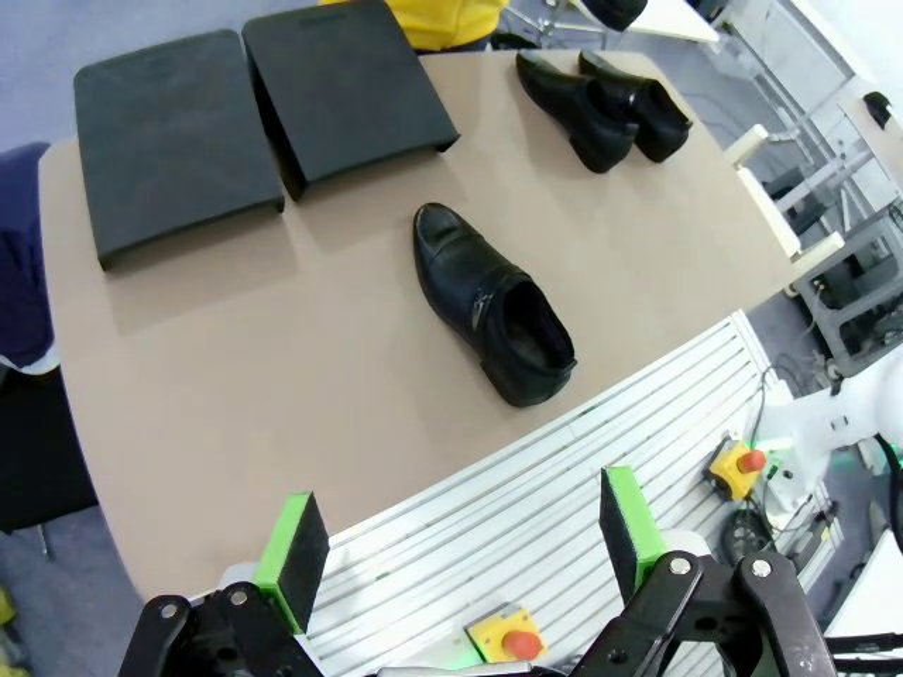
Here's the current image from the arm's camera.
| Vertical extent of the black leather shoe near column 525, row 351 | 10cm |
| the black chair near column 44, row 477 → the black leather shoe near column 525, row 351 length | 94cm |
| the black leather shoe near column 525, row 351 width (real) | 10cm |
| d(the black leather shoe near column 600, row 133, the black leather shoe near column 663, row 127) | 17cm |
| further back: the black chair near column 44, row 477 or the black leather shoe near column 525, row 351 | the black chair |
